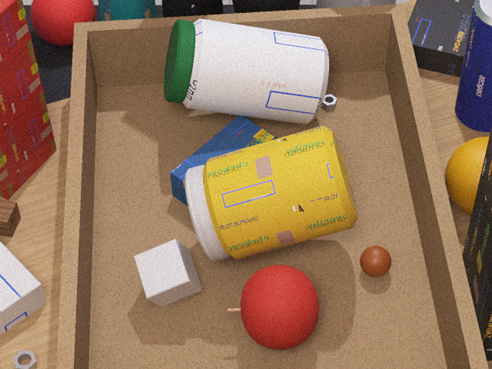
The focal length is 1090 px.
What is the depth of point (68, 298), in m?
0.801
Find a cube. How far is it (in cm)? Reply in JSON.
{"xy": [167, 273], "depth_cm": 84.9}
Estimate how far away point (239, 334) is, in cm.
86.3
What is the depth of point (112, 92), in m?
1.036
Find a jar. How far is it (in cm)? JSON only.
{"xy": [270, 195], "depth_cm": 82.4}
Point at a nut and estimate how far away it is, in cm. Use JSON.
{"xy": [330, 99], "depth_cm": 102.0}
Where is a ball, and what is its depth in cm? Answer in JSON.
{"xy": [375, 261], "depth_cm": 87.7}
